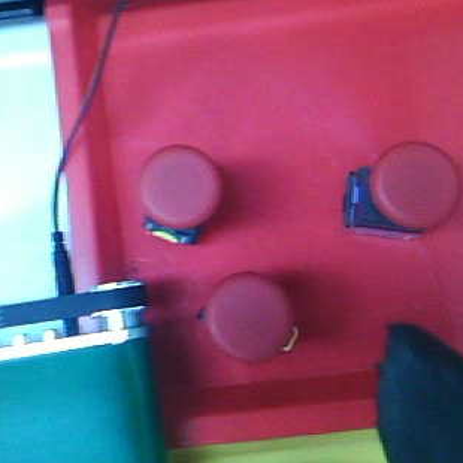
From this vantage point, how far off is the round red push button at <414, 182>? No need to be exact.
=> roughly 12 inches
